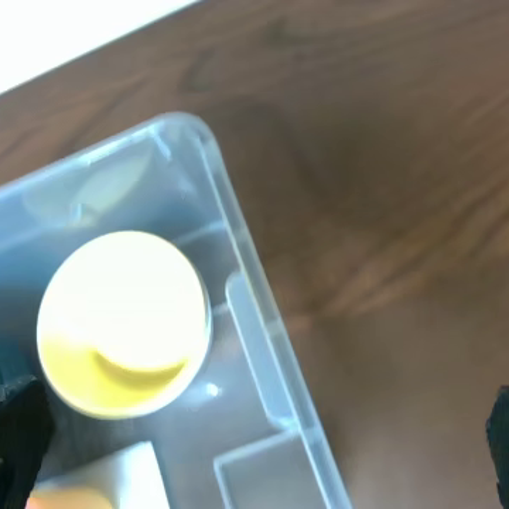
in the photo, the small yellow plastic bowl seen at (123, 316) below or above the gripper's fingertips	above
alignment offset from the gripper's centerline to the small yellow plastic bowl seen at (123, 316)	left 10.5 centimetres and down 11.3 centimetres
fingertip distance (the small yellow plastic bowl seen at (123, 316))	26.7 centimetres
